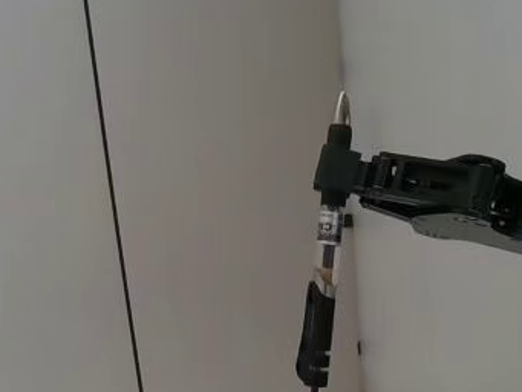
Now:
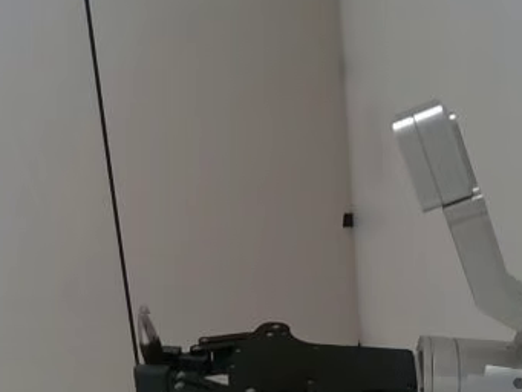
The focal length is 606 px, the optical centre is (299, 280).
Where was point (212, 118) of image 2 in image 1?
[210, 118]
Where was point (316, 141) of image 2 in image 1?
[315, 141]
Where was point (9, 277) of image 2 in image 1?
[9, 279]
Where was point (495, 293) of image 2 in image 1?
moved
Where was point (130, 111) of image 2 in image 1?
[129, 111]
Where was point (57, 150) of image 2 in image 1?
[56, 152]
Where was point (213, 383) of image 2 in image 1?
moved
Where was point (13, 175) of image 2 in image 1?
[11, 176]
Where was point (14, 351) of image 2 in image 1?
[14, 352]
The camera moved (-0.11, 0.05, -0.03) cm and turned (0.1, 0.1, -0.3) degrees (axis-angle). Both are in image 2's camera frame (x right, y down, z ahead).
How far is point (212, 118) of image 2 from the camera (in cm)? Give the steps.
In image 1: (210, 118)
Lens distortion: small
Without the rotation = (210, 118) rotated by (-0.1, -0.1, 0.3) degrees = (210, 119)
Parallax in x = 210 - 212 = -2 px, too small to triangulate
Depth ≈ 56.4 cm
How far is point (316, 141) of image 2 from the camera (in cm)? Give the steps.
In image 1: (315, 141)
Lens distortion: small
Without the rotation = (315, 141) rotated by (-0.1, -0.1, 0.3) degrees = (315, 142)
Parallax in x = 315 - 316 = -1 px, too small to triangulate
Depth ≈ 72.6 cm
